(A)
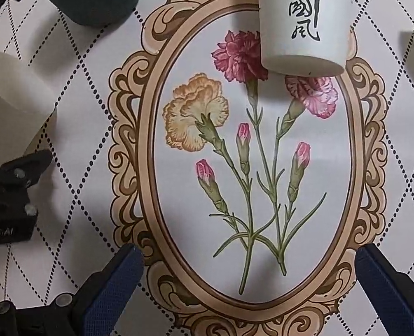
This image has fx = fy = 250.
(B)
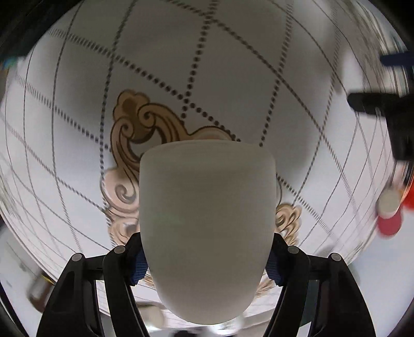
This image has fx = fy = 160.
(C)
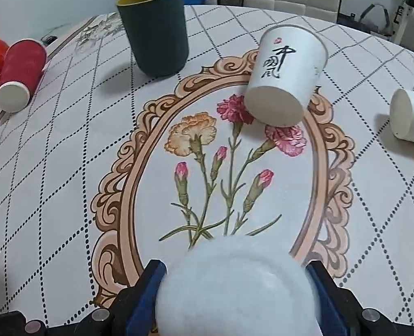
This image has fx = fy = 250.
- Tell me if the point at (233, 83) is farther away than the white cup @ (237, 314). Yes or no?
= Yes
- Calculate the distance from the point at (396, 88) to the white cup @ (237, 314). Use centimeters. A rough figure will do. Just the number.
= 30
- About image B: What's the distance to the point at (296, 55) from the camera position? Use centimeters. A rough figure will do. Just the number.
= 9
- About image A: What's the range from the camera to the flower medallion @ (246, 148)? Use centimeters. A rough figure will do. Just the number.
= 17
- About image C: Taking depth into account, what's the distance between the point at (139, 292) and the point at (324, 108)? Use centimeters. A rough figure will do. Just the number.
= 22
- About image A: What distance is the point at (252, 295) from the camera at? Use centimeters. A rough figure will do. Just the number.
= 18
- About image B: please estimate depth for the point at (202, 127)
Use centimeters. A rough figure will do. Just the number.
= 11
